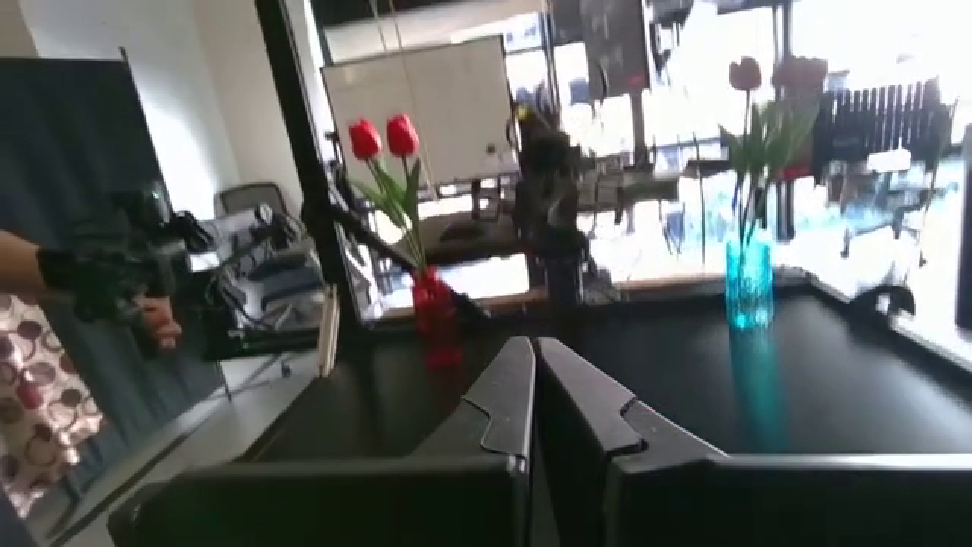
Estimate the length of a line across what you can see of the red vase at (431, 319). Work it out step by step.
Real size ≈ 5.4 cm
Edges: (416, 322), (455, 315)
Apparent size = √((455 − 416)² + (322 − 315)²) = 40 px
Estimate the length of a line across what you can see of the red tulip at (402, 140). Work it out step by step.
Real size ≈ 4.3 cm
Edges: (399, 116), (405, 155)
Apparent size = √((405 − 399)² + (155 − 116)²) = 39 px
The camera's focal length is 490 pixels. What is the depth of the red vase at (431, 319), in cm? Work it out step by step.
Depth = focal length × real size / apparent size = 490 × 5.4 / 40 = 66.2 cm
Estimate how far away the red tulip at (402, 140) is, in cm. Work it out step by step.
Depth = focal length × real size / apparent size = 490 × 4.3 / 39 = 54.0 cm
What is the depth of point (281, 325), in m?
0.898
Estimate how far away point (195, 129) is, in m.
3.243
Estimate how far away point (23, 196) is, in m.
1.904
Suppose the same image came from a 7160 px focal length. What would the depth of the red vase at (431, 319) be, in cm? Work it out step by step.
Depth = focal length × real size / apparent size = 7160 × 5.4 / 40 = 966.6 cm
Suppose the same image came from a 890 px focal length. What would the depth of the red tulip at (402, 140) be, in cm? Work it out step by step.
Depth = focal length × real size / apparent size = 890 × 4.3 / 39 = 98.1 cm
